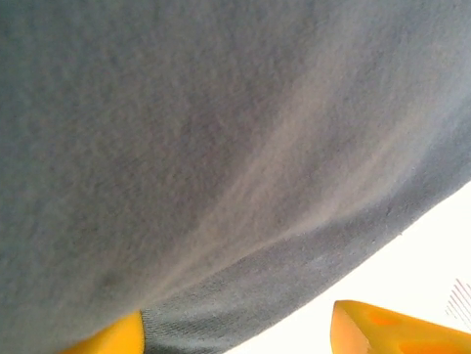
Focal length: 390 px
> From fingertips to the fabric near (180,130), what's the distance?
My estimate: 0.050 m.
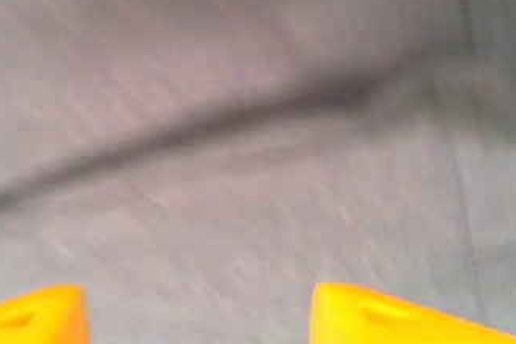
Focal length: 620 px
> From fingertips to the fabric near (171,8), what's the distance?
My estimate: 0.058 m.
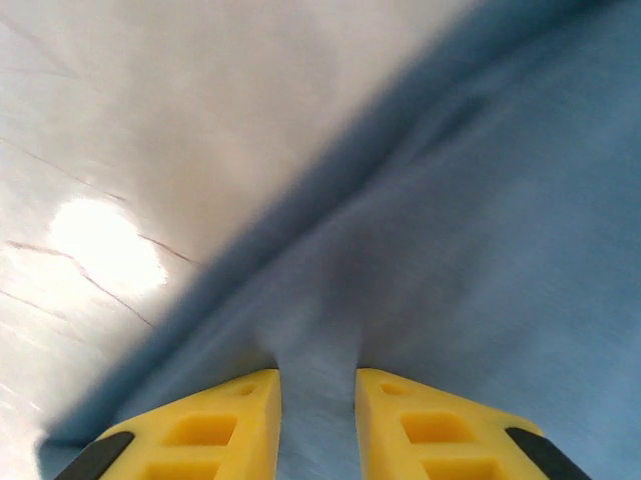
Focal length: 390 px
> From fingertips to the blue fabric near (455,252), what's the distance?
My estimate: 0.045 m.
